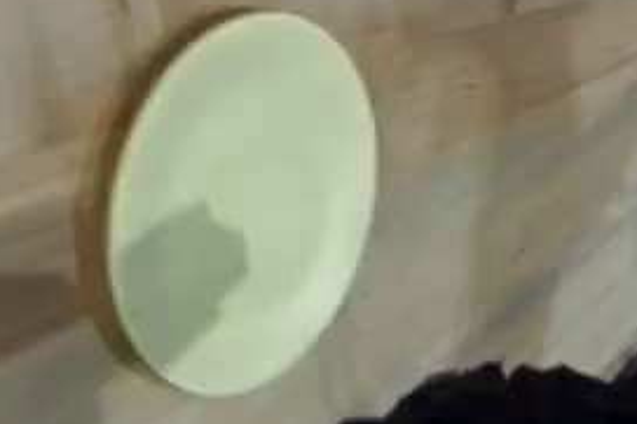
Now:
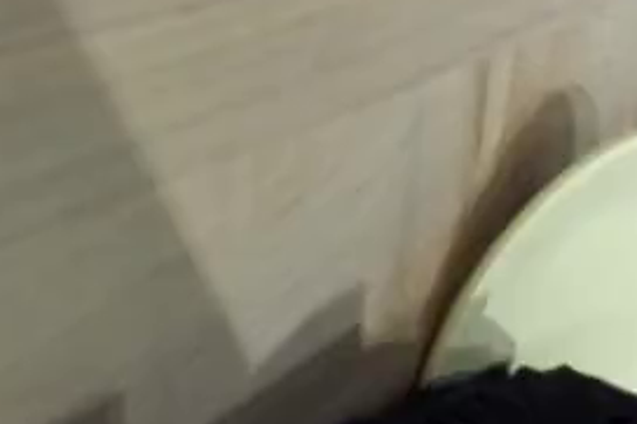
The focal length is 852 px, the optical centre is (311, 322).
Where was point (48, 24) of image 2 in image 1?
out of view
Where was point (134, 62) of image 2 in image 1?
out of view
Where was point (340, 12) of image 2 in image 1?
out of view
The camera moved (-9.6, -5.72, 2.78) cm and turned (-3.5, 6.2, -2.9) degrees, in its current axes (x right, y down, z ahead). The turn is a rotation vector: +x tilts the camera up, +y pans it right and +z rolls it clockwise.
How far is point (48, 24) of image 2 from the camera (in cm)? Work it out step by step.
In image 1: out of view, so can't triangulate
Depth ≈ 7.5 cm
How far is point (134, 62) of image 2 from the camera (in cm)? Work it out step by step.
In image 1: out of view, so can't triangulate
Depth ≈ 8.6 cm
